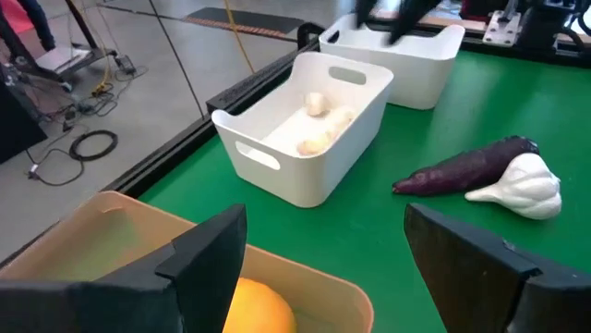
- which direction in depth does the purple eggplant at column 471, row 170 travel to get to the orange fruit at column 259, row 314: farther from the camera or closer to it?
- closer
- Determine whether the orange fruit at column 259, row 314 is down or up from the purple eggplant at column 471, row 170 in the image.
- down
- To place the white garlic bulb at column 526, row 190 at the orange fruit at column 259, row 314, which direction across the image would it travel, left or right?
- left
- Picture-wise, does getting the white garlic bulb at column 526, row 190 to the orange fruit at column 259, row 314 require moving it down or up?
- down
